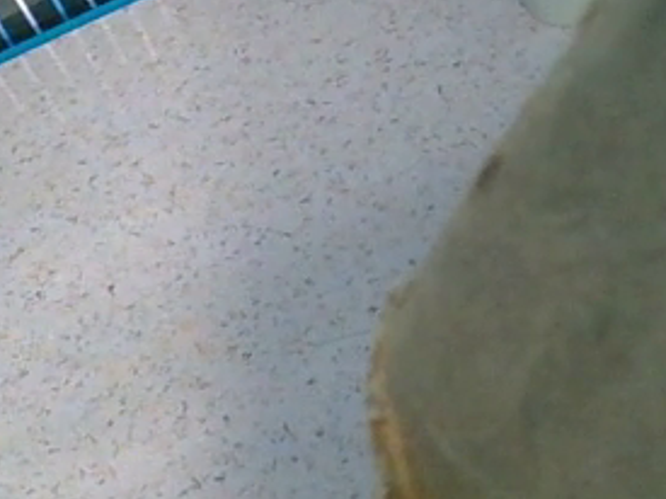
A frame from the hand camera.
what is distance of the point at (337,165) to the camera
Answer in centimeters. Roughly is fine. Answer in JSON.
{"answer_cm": 44}
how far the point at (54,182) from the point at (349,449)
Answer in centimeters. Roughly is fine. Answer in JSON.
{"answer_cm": 23}
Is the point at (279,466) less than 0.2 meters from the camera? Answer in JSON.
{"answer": false}
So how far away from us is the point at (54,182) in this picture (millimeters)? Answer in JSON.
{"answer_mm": 485}
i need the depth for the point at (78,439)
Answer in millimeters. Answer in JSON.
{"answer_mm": 379}
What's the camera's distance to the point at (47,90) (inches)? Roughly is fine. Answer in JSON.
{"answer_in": 21}
